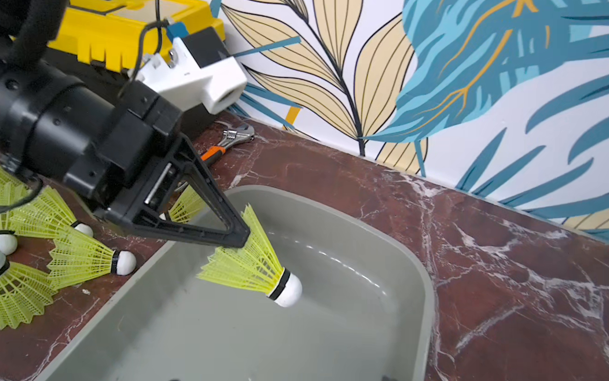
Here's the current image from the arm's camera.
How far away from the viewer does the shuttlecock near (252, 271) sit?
234 mm
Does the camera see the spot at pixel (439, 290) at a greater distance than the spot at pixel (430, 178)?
No
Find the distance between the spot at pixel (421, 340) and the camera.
266 mm
